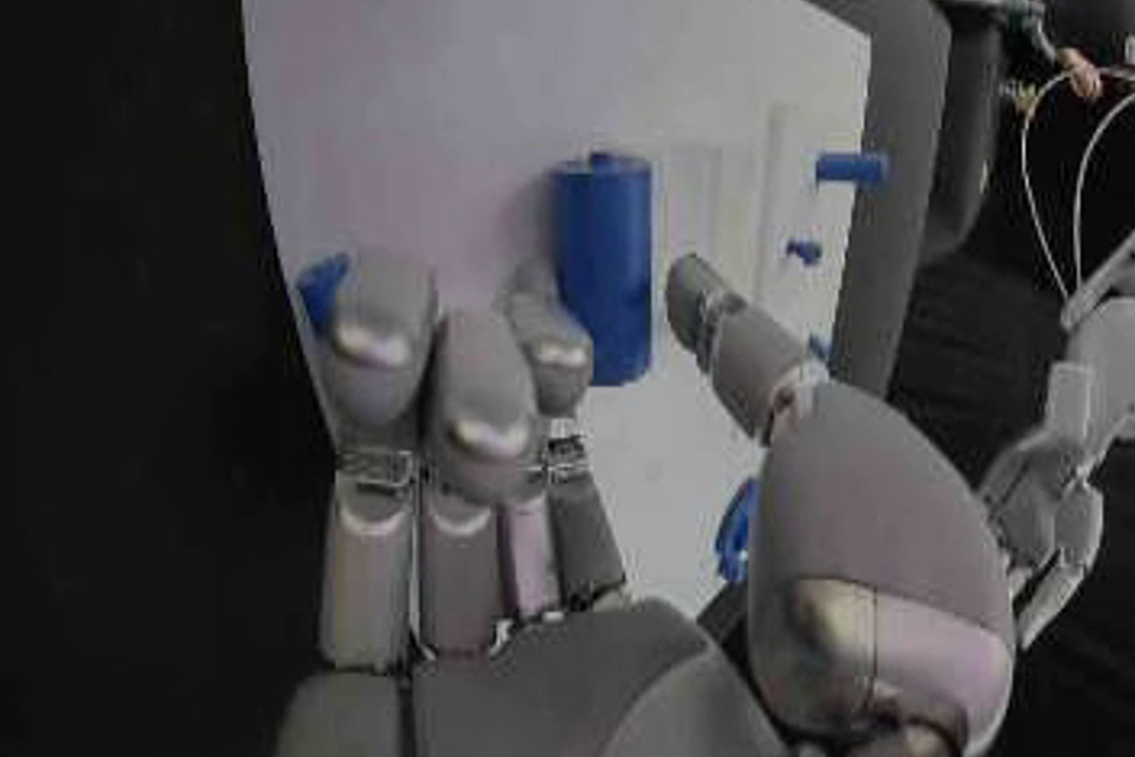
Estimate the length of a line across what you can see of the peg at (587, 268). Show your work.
True size ≈ 3.3 cm
Edges: (552, 268), (652, 268)
Size in the image = 652 - 552 = 100 px
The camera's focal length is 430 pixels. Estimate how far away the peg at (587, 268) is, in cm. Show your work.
Distance from the camera = focal length · true size / size in the image = 430 · 3.3 / 100 = 14.2 cm
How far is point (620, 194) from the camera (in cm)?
12.5
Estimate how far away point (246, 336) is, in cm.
9.1
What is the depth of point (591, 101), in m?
0.142
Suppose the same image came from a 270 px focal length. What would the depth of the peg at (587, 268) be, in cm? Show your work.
Distance from the camera = focal length · true size / size in the image = 270 · 3.3 / 100 = 8.9 cm
